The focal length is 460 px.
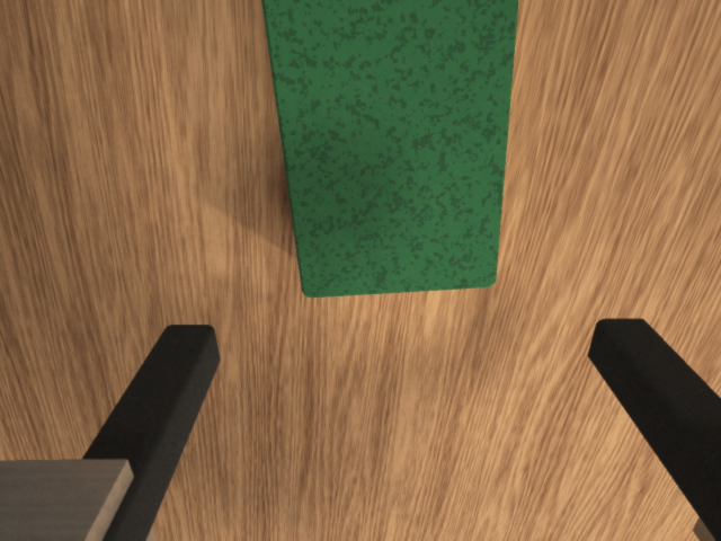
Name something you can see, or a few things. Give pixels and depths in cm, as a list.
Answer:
- sponge (393, 139): 14.8 cm

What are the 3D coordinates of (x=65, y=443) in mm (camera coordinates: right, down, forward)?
(-156, 92, 243)

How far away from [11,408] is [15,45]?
0.572ft

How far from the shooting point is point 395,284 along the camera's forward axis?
0.565 ft

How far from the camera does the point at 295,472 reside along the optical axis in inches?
10.03

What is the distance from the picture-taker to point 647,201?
185 mm

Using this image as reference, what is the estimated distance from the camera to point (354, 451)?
248 millimetres

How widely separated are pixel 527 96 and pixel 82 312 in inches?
8.16

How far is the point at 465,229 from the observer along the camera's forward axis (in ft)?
0.532

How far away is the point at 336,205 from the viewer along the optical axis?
15.8 cm

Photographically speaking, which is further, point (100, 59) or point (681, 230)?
point (681, 230)

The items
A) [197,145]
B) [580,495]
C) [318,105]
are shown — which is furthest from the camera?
[580,495]

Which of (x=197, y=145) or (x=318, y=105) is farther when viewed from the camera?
(x=197, y=145)

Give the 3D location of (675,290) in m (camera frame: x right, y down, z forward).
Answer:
(0.140, 0.009, 0.204)

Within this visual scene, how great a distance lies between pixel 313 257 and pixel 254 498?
0.569 feet

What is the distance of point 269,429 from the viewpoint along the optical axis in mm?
240

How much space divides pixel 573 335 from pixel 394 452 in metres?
0.111

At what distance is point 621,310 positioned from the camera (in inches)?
8.21
